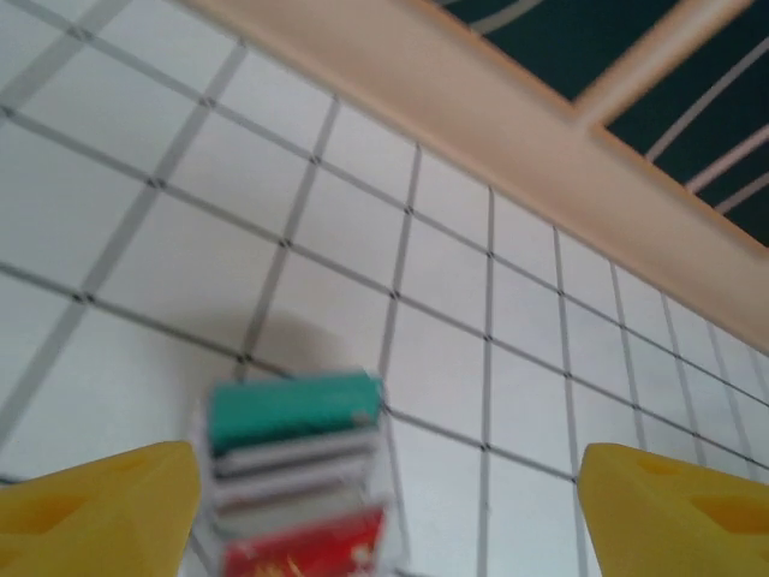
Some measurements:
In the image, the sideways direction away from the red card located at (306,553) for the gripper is right.
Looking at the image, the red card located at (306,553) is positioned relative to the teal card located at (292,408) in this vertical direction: down.
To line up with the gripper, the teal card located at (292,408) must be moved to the right in this image.
